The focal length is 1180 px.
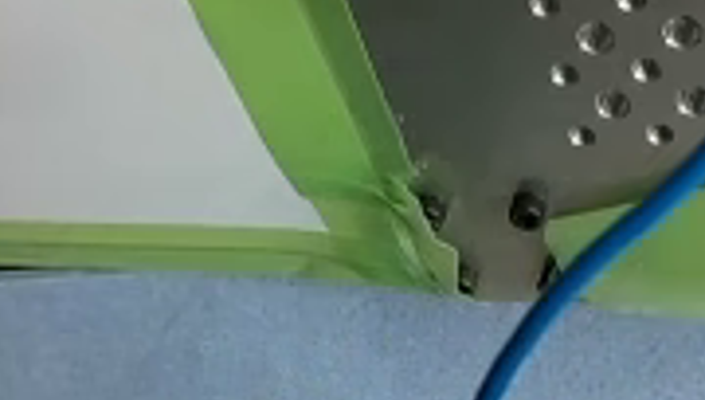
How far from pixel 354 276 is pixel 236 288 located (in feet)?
0.187

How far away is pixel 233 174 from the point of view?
370 millimetres

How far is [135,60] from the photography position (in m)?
0.343

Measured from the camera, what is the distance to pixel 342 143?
0.337 metres

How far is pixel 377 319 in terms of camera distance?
419 millimetres

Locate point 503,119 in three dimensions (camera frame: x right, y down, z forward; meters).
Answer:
(0.039, -0.021, 0.308)

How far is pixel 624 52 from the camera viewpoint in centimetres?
27.9

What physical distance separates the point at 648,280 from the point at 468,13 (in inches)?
3.79

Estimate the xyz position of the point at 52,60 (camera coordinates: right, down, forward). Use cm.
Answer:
(-8.5, -3.9, 35.7)

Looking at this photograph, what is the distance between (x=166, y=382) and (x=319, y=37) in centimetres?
20.3

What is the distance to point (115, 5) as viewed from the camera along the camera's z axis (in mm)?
329

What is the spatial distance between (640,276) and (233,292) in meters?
0.161

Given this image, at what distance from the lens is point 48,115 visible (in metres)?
0.379

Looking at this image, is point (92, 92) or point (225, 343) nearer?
point (92, 92)

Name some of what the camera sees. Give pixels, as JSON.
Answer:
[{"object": "blue cable", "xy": [699, 166]}]

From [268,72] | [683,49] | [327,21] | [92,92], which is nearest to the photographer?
[683,49]

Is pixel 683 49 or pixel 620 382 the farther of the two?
pixel 620 382

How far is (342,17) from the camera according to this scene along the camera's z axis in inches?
11.88
